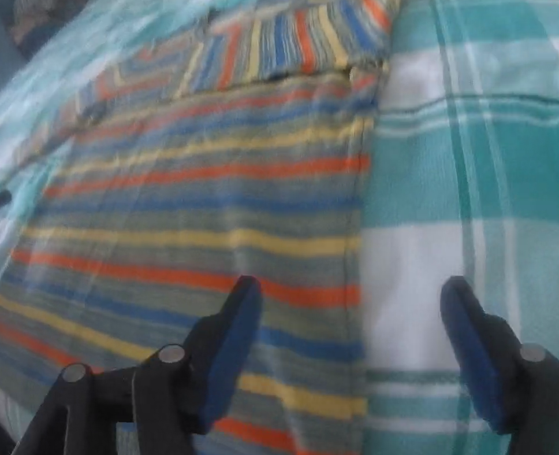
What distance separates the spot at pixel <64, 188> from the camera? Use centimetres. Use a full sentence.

In this image, the depth of the spot at pixel <64, 188> is roughly 33.0 centimetres.

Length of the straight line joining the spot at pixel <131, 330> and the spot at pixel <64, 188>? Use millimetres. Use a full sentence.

Measured in 3D, the distance from the spot at pixel <131, 330> to the spot at pixel <64, 188> is 215 millimetres.

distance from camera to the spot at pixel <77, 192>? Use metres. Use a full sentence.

Seen from the camera, the spot at pixel <77, 192> lies at a depth of 0.313 metres.

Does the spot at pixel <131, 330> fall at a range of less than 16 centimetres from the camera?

no

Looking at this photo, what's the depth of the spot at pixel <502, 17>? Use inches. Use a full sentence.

In this image, the depth of the spot at pixel <502, 17> is roughly 8.9 inches.

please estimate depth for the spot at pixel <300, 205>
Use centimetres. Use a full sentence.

In this image, the depth of the spot at pixel <300, 205> is roughly 20.3 centimetres.

